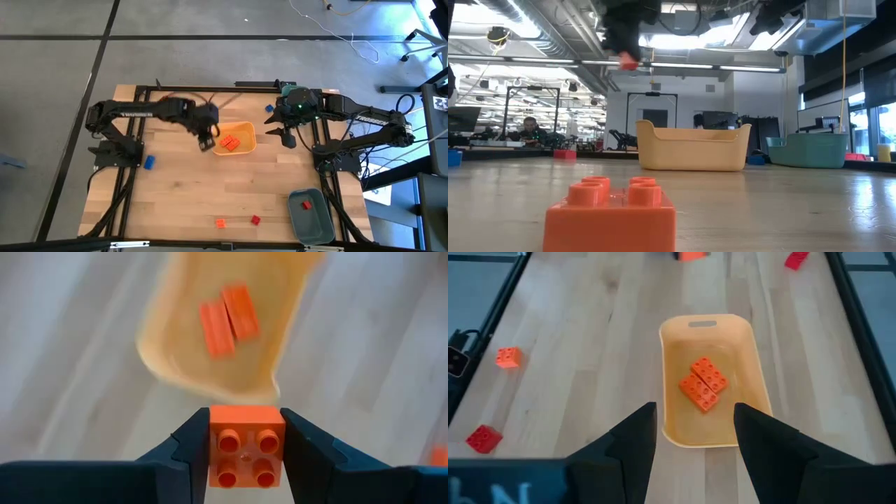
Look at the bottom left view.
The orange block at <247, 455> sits 94 millimeters from the camera.
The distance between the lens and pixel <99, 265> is 281 millimeters.
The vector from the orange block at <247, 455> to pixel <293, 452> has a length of 20 millimeters.
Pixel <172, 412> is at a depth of 289 millimeters.
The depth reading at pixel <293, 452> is 83 millimeters.
